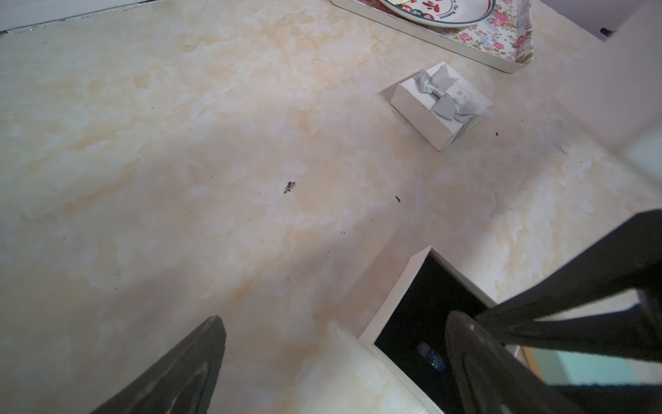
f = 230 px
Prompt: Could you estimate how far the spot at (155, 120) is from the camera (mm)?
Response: ~211 mm

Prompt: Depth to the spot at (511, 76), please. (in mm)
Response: ~314 mm

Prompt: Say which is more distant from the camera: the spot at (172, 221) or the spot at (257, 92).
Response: the spot at (257, 92)

